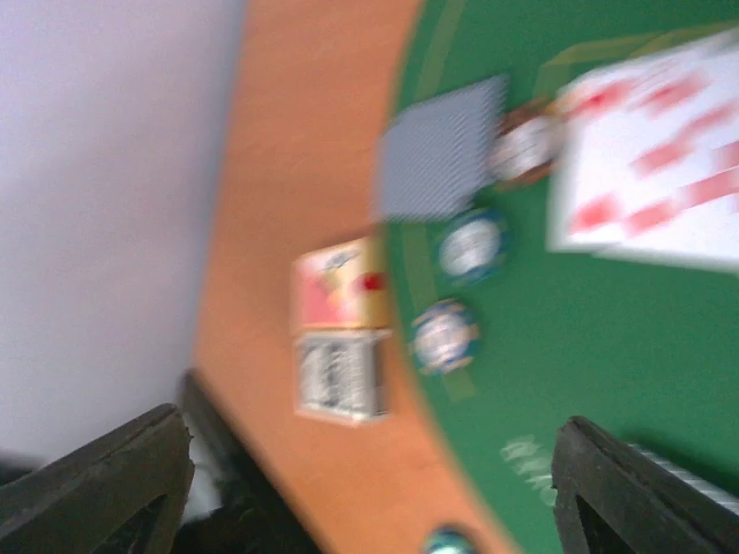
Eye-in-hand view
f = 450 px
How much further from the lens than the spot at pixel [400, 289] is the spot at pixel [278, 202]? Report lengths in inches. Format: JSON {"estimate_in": 6.2}
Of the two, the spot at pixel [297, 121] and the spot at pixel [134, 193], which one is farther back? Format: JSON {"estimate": "spot at pixel [134, 193]"}
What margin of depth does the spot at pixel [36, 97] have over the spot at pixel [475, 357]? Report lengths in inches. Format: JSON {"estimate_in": 10.0}
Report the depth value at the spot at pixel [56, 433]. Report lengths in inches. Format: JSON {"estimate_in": 25.0}
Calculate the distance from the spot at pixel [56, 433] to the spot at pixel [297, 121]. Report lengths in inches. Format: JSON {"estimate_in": 22.0}
